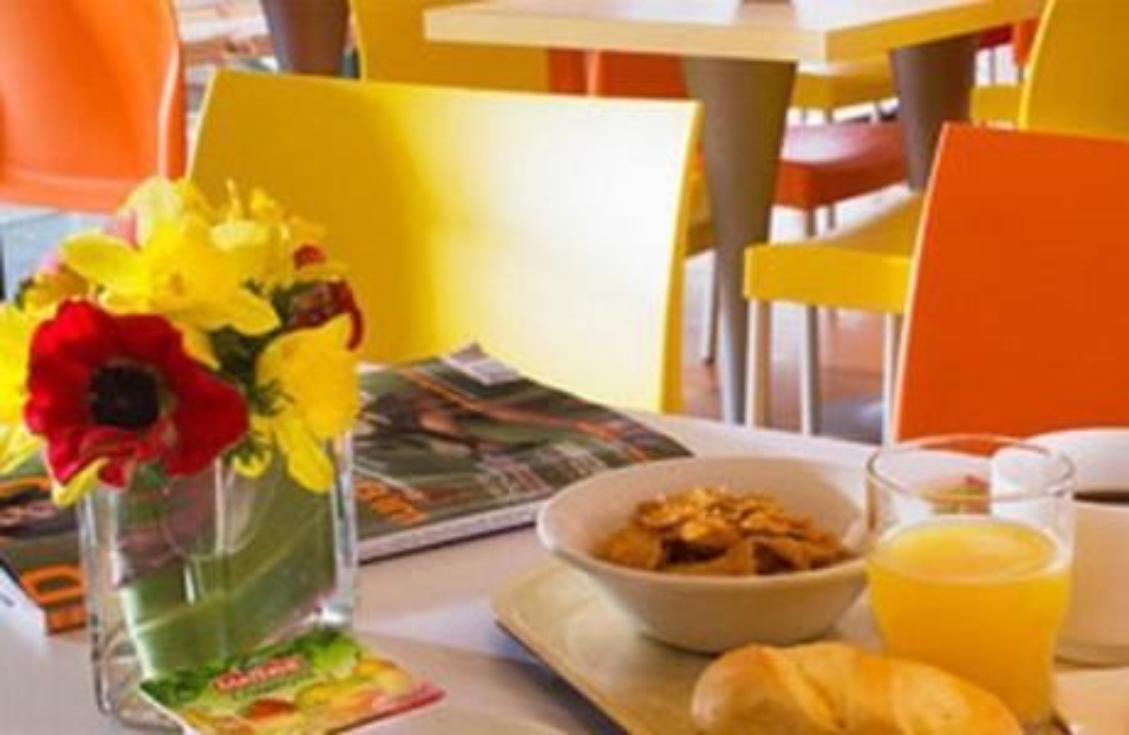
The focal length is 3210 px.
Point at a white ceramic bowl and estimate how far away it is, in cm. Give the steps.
Position in the image: (716, 594)
Endpoints: (540, 535), (860, 564)
Apparent size = √((860 - 540)² + (564 - 535)²) = 321 px
Real size ≈ 14.6 cm
Distance from the camera = focal length · real size / apparent size = 3210 · 14.6 / 321 = 146.0 cm
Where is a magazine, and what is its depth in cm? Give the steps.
Position in the image: (476, 449)
Endpoints: (356, 469), (682, 447)
Apparent size = √((682 - 356)² + (469 - 447)²) = 327 px
Real size ≈ 17.5 cm
Distance from the camera = focal length · real size / apparent size = 3210 · 17.5 / 327 = 171.8 cm
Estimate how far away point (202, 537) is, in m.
1.412
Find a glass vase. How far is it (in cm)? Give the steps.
Position in the image: (209, 572)
Endpoints: (91, 628), (351, 505)
Apparent size = √((351 - 91)² + (628 - 505)²) = 288 px
Real size ≈ 12.7 cm
Distance from the camera = focal length · real size / apparent size = 3210 · 12.7 / 288 = 141.6 cm
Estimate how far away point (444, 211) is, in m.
2.192
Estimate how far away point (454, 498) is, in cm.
165.6
